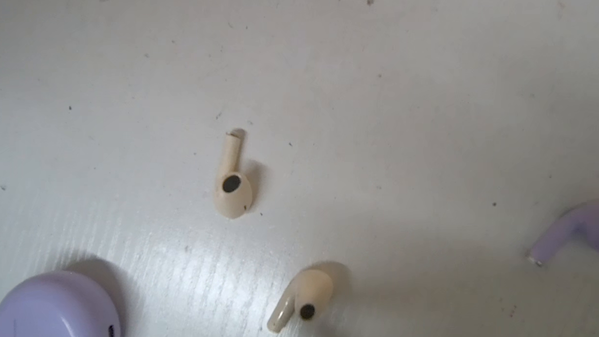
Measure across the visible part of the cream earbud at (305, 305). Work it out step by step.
Actual size ≈ 1.7 cm
Edge pixels: (283, 293), (321, 314)
Size in pixels = √((321 - 283)² + (314 - 293)²) = 43 px
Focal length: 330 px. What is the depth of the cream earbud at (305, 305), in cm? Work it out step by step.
Distance = focal length · actual size / size in pixels = 330 · 1.7 / 43 = 13.0 cm
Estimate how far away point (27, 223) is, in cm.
14.6
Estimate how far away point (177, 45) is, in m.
0.137
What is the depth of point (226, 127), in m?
0.134
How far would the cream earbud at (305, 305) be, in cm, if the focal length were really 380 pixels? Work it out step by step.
Distance = focal length · actual size / size in pixels = 380 · 1.7 / 43 = 15.0 cm
